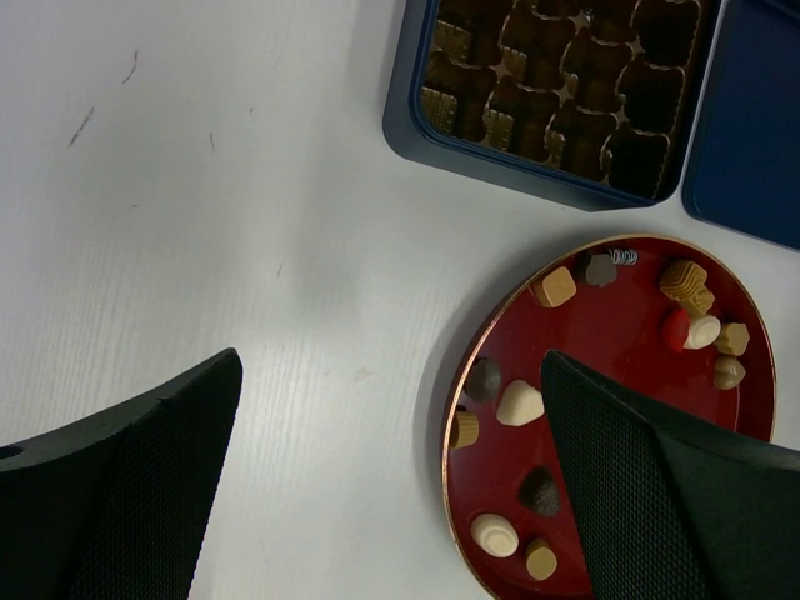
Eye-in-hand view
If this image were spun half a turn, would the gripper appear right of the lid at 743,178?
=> yes
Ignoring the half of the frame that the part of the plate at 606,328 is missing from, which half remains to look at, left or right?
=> right
